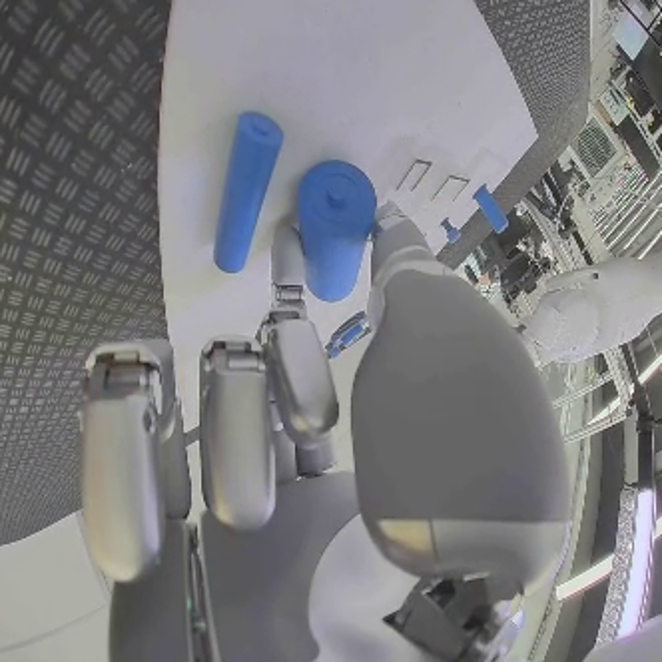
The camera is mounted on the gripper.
Q1. What's the camera depth reading for the thin blue rod at pixel x=246, y=192?
A1. About 7.5 cm from the camera.

